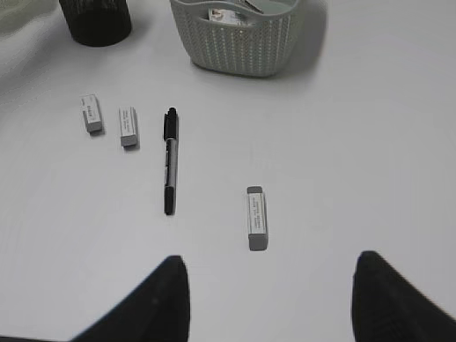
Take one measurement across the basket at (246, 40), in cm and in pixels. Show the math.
Actual span ≈ 13.5 cm
Edge pixels: (180, 39), (297, 39)
Span in the image = 297 - 180 = 117 px
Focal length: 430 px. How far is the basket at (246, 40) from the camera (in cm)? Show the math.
Depth = focal length * actual span / span in the image = 430 * 13.5 / 117 = 49.6 cm
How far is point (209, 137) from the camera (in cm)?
46.2
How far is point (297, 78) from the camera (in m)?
0.524
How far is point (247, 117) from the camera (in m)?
0.482
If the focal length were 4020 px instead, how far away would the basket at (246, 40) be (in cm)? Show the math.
Depth = focal length * actual span / span in the image = 4020 * 13.5 / 117 = 463.8 cm
